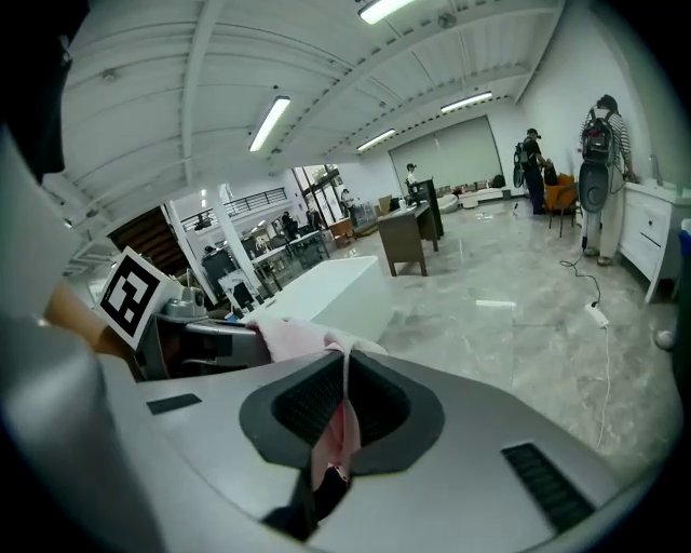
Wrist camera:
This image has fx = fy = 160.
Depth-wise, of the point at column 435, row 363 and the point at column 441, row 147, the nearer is the point at column 435, row 363.
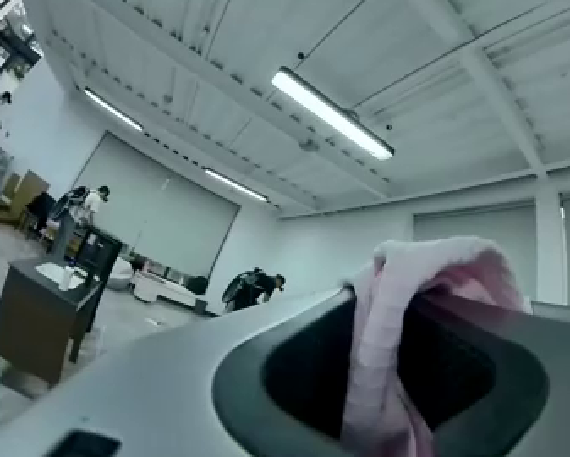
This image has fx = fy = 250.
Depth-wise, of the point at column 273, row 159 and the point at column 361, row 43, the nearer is the point at column 361, row 43.
